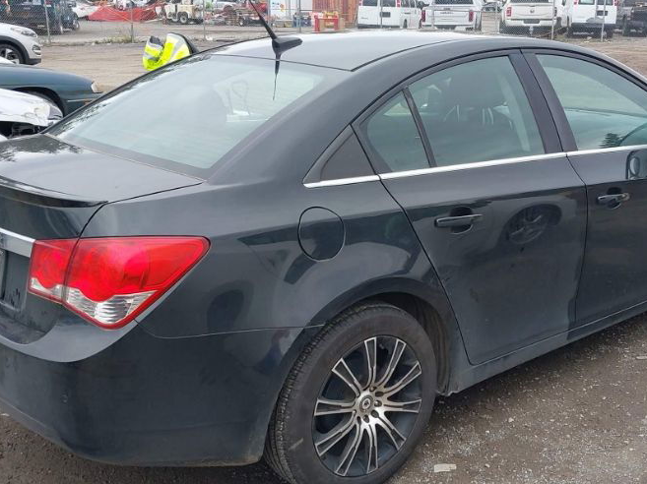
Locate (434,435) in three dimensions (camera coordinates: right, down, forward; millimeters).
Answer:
(470, 817, 3512)

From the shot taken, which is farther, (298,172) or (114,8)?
(114,8)

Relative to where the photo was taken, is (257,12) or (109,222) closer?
(109,222)

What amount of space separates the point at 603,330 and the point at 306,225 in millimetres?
2198

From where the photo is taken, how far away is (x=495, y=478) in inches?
125

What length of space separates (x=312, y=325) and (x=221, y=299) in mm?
323

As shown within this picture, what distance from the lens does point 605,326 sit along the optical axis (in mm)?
3915

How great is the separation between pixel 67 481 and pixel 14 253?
0.99 meters

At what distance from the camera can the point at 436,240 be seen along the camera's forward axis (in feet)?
10.1

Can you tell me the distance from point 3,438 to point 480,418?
202 cm

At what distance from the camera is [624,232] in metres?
3.79

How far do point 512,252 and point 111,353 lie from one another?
1.63 metres

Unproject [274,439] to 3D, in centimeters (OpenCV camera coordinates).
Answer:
(-16, 66, 281)

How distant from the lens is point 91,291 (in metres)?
2.54

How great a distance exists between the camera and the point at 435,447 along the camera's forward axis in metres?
3.42

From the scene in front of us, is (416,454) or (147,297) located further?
(416,454)

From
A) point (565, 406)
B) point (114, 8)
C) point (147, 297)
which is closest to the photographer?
point (147, 297)

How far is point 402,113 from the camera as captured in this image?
3186 mm

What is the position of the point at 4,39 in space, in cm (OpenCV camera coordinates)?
(-683, -435, 1852)

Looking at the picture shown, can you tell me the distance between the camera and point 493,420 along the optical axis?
3.62 meters

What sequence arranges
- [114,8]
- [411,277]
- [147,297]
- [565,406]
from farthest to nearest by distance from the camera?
[114,8] > [565,406] > [411,277] > [147,297]

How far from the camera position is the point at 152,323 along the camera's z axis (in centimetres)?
251

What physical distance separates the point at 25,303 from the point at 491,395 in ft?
6.95
